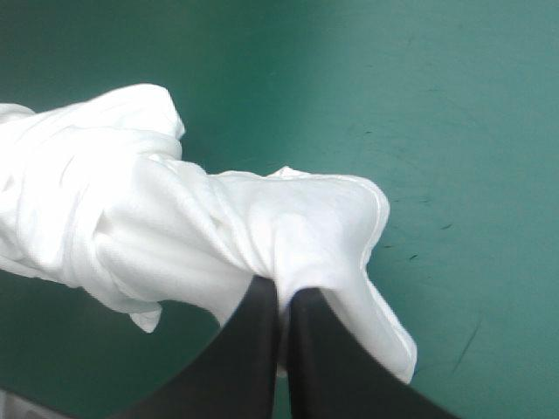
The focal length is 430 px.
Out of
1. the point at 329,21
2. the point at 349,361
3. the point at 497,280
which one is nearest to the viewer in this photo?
the point at 349,361

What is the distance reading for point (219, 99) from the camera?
37.5 cm

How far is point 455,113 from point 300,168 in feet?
0.41

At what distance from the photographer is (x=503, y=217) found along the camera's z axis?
0.999ft

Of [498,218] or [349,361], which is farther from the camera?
[498,218]

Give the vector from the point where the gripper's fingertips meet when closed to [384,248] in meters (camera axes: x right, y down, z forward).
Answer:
(0.077, 0.011, 0.196)

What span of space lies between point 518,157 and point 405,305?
0.13 metres

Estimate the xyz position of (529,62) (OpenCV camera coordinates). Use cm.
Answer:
(18.6, -9.4, 32.3)

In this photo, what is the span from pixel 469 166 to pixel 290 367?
10.30 inches

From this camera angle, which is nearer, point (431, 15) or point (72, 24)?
point (431, 15)

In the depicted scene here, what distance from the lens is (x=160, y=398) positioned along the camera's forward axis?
0.208ft

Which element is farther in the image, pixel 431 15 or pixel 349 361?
pixel 431 15

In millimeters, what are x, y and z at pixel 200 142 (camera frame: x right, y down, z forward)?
(-67, -40, 370)

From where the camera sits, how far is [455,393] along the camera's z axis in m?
0.29

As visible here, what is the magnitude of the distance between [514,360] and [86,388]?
1.054 feet

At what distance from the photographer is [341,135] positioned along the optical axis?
343mm

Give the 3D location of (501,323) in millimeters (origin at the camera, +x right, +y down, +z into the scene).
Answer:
(149, 90, 292)

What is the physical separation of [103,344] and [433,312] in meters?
0.26

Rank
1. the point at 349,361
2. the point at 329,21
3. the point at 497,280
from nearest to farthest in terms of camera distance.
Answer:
1. the point at 349,361
2. the point at 497,280
3. the point at 329,21

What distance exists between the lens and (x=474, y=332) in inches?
11.58

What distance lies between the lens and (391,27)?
1.160 feet

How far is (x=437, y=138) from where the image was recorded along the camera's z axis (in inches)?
12.85

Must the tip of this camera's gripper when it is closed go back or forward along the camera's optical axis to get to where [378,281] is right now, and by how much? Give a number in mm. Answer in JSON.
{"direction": "forward", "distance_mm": 192}

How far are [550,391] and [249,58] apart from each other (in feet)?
1.08

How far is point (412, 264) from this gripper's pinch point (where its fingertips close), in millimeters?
213

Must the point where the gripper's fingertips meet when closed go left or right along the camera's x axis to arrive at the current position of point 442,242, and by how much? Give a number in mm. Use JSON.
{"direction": "right", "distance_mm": 116}

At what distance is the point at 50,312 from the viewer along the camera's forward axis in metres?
0.37
